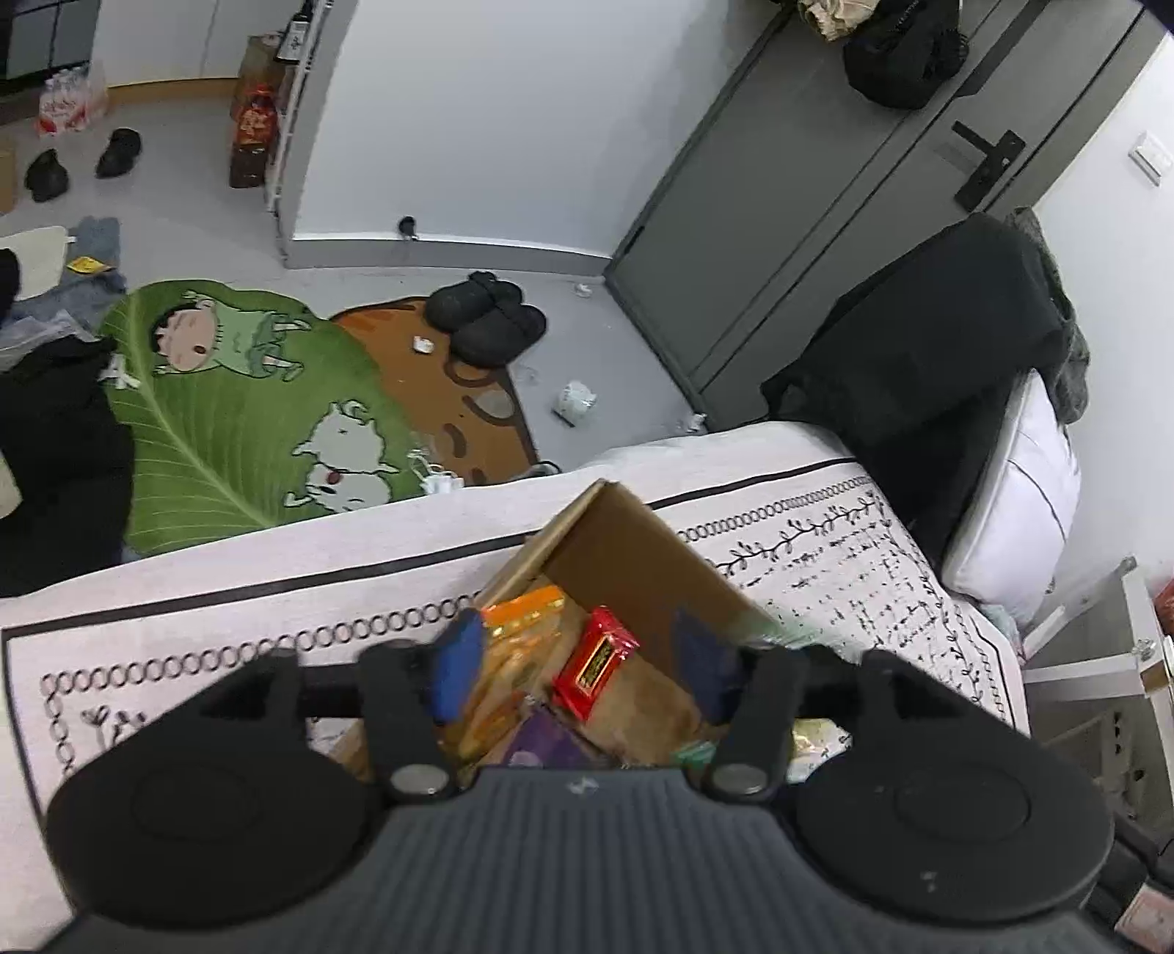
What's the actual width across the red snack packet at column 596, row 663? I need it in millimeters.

I'd estimate 26 mm.

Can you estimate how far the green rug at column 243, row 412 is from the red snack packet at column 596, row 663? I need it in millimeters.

About 763 mm, straight-line.

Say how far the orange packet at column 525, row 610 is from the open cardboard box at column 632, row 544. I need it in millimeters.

Best guess: 89 mm.

